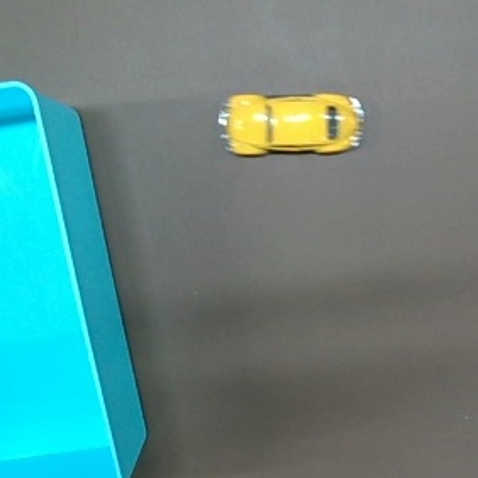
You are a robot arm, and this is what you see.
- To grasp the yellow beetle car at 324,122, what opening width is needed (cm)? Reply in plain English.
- From the image, the width of the yellow beetle car at 324,122 is estimated at 4 cm.
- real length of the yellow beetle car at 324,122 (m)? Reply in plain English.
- The estimate for the length of the yellow beetle car at 324,122 is 0.12 m.
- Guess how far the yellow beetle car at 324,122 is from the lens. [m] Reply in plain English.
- In camera coordinates, the yellow beetle car at 324,122 has a depth of 0.53 m.
